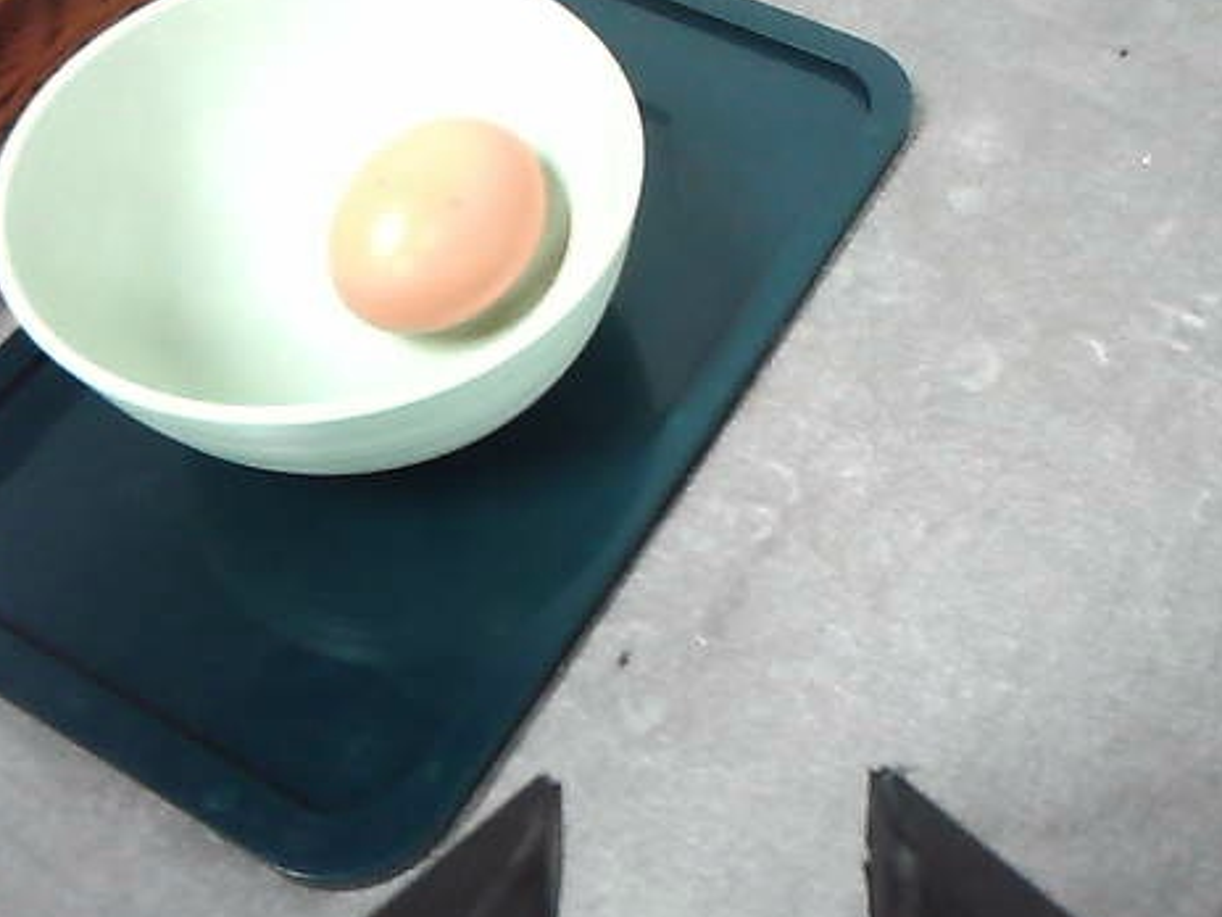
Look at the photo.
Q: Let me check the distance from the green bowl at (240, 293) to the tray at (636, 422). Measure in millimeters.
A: 99 mm
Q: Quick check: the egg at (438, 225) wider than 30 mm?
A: Yep
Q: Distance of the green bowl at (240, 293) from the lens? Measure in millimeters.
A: 285 mm
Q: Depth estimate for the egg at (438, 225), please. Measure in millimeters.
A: 264 mm
